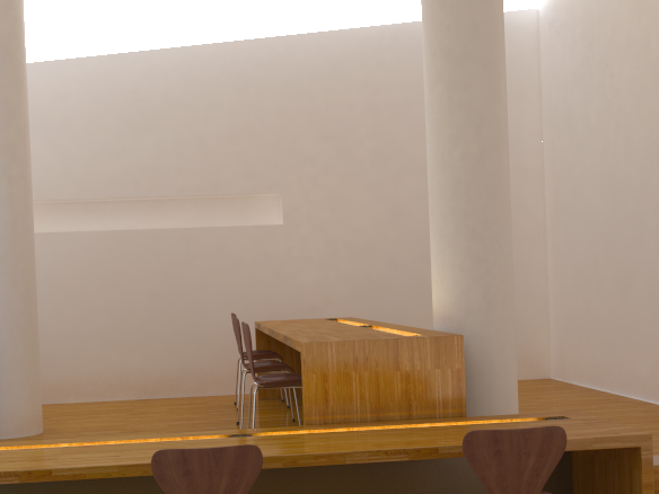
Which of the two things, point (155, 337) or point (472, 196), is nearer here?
point (472, 196)

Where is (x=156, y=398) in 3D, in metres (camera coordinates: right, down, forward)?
(-1.41, 1.23, 8.03)

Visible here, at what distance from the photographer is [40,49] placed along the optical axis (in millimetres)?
8148

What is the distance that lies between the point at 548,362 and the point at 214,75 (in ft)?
12.1

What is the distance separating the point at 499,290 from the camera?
5.16 metres

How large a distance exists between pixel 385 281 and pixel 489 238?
10.6 feet

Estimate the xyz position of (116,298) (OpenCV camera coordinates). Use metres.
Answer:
(-1.72, 0.42, 8.03)

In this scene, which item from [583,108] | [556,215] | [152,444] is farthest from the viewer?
[556,215]

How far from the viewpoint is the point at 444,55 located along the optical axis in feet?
17.1

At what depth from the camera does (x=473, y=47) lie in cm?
518

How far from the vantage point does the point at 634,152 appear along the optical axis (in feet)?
22.6

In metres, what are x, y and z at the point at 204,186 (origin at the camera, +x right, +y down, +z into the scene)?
(-1.02, -0.49, 8.17)

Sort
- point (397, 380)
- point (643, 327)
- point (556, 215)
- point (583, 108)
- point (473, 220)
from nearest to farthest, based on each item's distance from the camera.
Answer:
1. point (397, 380)
2. point (473, 220)
3. point (643, 327)
4. point (583, 108)
5. point (556, 215)

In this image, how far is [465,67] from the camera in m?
5.18

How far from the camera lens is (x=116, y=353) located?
801 cm

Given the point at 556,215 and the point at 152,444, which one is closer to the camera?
the point at 152,444

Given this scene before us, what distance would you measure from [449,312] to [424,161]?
3.43 m

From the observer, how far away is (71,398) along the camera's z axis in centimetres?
795

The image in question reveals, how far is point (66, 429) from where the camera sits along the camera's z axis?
6388 millimetres

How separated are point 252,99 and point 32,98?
1.77 metres

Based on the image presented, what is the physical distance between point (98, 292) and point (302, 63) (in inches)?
99.0

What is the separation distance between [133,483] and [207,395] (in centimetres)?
373

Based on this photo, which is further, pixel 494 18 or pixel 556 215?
pixel 556 215
